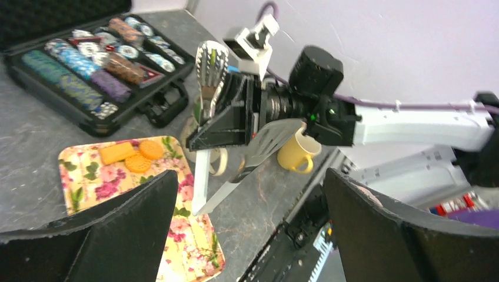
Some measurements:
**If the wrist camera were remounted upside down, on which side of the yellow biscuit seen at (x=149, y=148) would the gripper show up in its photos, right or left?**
Left.

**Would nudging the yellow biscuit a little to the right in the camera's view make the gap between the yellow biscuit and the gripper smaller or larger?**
Smaller.

